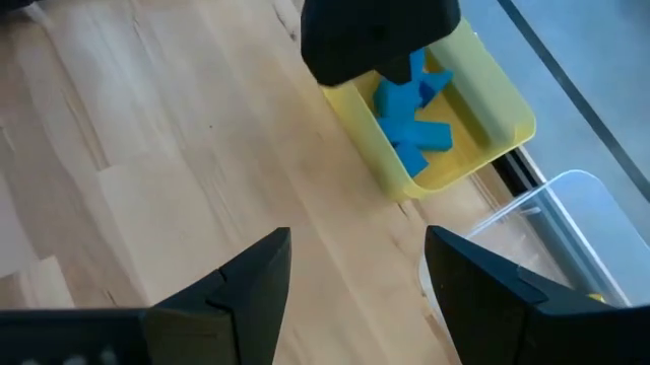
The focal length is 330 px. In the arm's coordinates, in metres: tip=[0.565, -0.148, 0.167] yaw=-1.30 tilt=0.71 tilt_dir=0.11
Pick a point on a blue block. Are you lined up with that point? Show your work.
Blue block: pixel (413, 161)
Spot straight below the gripper: (315, 274)
Error right in the picture ≈ 0.083 m
Error up in the picture ≈ 0.095 m
Picture right, in the arm's axes = (cos(yaw), sin(yaw)) = (cos(-1.30), sin(-1.30)) = (0.267, -0.964)
Picture up, in the arm's axes = (-sin(yaw), cos(yaw)) = (0.964, 0.267)
Move = error right * picture right + error up * picture up = 0.083 * (0.267, -0.964) + 0.095 * (0.964, 0.267) = (0.114, -0.055) m
New position = tip + move = (0.565, -0.148) + (0.114, -0.055) = (0.679, -0.203) m
Distance to move = sqrt(0.114^2 + (-0.055)^2) = 0.127 m
Lined up (within 0.02 m)? 0.127 >= 0.02, so no
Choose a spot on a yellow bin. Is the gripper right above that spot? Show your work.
Yellow bin: pixel (479, 104)
Spot straight below the gripper: (315, 274)
Error right in the picture ≈ 0.151 m
Error up in the picture ≈ 0.156 m
Picture right, in the arm's axes = (cos(yaw), sin(yaw)) = (cos(-1.30), sin(-1.30)) = (0.267, -0.964)
Picture up, in the arm's axes = (-sin(yaw), cos(yaw)) = (0.964, 0.267)
Move = error right * picture right + error up * picture up = 0.151 * (0.267, -0.964) + 0.156 * (0.964, 0.267) = (0.191, -0.104) m
New position = tip + move = (0.565, -0.148) + (0.191, -0.104) = (0.756, -0.252) m
Distance to move = sqrt(0.191^2 + (-0.104)^2) = 0.217 m
Lined up (within 0.02 m)? 0.217 >= 0.02, so no
